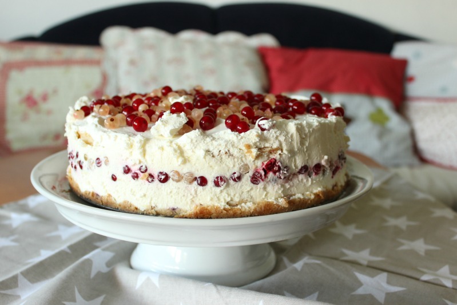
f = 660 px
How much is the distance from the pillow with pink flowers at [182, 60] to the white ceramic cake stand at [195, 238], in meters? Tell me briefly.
The distance is about 0.843 m.

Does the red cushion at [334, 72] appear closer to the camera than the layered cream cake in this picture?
nope

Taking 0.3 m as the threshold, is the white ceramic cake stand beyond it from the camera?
yep

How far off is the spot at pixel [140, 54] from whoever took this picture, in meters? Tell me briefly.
I'd estimate 1.403 m.

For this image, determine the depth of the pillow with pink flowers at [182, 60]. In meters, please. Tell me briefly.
About 1.417 m from the camera.

